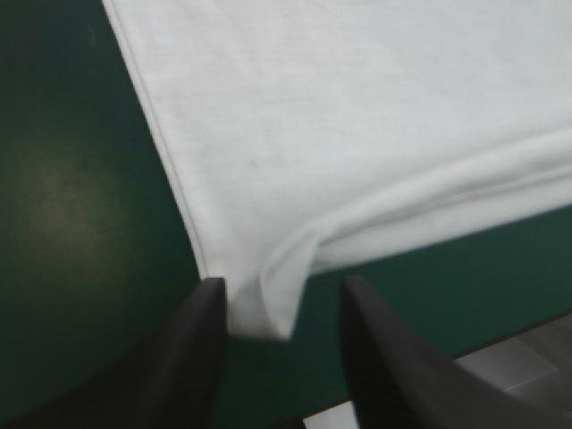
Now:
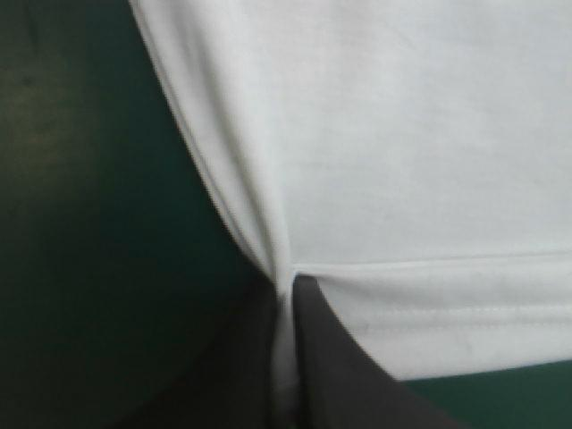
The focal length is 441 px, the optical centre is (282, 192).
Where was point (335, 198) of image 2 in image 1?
[293, 133]
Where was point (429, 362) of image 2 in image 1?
[387, 246]
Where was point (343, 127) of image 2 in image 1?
[289, 84]
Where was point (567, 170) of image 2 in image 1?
[452, 92]
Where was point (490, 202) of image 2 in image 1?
[403, 122]
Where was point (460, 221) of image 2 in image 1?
[385, 138]
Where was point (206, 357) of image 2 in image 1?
on the gripper
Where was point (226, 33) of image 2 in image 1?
[205, 36]
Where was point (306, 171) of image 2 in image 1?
[270, 117]
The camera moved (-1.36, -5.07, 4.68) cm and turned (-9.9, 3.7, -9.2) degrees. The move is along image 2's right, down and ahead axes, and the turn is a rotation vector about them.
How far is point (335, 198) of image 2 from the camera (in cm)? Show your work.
In image 1: (293, 133)
Lens distortion: small
With the camera's turn undone = (293, 133) rotated by (9.9, -3.7, 9.2) degrees = (280, 53)
Parallax in y = 53 - 198 = -145 px
Pixels from centre = 53 - 192 = -139 px
Depth = (focal length × move down - pixels from centre × move ahead) / parallax = (441 × (-5.07) - (-139) × 4.68) / (-145) = (-2235.87 - (-650.52)) / (-145) = -1585.35 / (-145) = 10.9 cm
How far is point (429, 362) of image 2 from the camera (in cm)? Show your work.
In image 1: (387, 246)
Lens distortion: small
With the camera's turn undone = (387, 246) rotated by (9.9, -3.7, 9.2) degrees = (353, 183)
Parallax in y = 183 - 362 = -179 px
Pixels from centre = 183 - 192 = -9 px
Depth = (focal length × move down - pixels from centre × move ahead) / parallax = (441 × (-5.07) - (-9) × 4.68) / (-179) = (-2235.87 - (-42.12)) / (-179) = -2193.75 / (-179) = 12.3 cm
